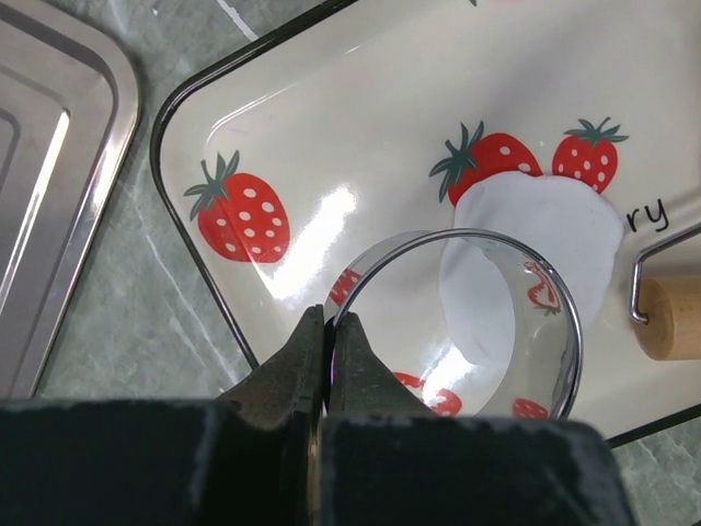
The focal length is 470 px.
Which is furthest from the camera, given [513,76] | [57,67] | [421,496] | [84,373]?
[84,373]

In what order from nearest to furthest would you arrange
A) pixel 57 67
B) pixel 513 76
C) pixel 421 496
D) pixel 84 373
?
1. pixel 421 496
2. pixel 513 76
3. pixel 57 67
4. pixel 84 373

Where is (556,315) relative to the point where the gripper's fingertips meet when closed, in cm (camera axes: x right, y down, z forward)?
(7.3, -0.1, 0.7)

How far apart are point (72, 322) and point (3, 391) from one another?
68 mm

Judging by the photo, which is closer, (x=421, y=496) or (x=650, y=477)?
(x=421, y=496)

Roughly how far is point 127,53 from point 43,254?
4.93 inches

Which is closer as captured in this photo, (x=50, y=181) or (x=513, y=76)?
(x=513, y=76)

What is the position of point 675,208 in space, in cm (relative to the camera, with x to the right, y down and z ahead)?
(16.5, -2.8, 23.6)

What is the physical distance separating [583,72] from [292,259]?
17.6cm

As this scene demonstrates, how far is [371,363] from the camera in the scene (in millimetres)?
99

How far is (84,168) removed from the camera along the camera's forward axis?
0.265m

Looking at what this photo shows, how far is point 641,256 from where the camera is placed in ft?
0.788

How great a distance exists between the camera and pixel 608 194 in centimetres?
23.8

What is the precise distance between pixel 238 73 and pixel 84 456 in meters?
0.247

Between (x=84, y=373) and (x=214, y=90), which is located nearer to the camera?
(x=214, y=90)

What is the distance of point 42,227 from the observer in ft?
0.896

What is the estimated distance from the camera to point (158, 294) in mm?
275

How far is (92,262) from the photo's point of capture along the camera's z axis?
0.275 metres

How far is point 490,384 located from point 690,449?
12.0cm

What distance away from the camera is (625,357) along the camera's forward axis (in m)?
0.251

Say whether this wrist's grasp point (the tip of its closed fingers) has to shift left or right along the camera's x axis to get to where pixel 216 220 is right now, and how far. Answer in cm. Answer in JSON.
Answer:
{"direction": "left", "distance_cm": 7.0}

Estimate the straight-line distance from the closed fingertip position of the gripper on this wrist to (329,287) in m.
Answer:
0.113

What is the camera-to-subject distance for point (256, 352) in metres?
0.274

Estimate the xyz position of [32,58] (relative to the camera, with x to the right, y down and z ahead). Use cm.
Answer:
(-17.3, -11.1, 25.8)

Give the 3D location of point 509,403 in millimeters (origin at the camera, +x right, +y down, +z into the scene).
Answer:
(59, 52, 173)

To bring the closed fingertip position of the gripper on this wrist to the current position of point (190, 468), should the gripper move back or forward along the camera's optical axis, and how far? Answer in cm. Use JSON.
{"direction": "back", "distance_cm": 11.8}

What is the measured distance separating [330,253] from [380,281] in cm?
3.1
